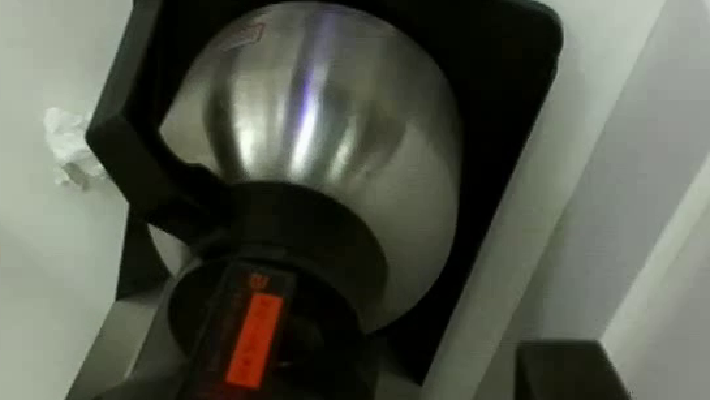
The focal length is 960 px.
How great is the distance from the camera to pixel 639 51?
539 millimetres

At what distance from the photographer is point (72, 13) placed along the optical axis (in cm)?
56.9

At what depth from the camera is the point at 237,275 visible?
321 millimetres

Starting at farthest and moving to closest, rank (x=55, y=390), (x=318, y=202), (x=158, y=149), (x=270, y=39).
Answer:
(x=55, y=390)
(x=270, y=39)
(x=318, y=202)
(x=158, y=149)

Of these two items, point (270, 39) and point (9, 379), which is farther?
point (9, 379)

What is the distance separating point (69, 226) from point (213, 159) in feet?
0.755

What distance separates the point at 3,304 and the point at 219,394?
1.597 ft

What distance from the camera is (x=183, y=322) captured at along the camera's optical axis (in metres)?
0.433

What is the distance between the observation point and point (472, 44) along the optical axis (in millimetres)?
534

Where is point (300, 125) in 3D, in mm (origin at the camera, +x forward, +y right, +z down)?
(476, -27, -36)

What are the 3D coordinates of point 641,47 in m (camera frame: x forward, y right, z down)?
(0.537, 0.159, -0.084)

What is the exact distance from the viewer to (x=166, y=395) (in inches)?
12.12

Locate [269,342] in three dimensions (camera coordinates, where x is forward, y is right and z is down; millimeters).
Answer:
(299, -27, 45)

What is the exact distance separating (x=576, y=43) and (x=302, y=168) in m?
0.181

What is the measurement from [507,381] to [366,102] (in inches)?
9.76

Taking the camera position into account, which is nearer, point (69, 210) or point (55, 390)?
point (69, 210)

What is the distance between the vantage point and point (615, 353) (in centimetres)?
46.9

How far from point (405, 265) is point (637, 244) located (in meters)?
0.117

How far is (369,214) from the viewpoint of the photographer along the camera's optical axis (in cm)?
47.6

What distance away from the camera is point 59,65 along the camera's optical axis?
1.935 feet

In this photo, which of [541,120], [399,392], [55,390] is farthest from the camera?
[55,390]

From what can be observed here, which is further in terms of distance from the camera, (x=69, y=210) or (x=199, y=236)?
(x=69, y=210)

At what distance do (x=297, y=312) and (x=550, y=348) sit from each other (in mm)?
270
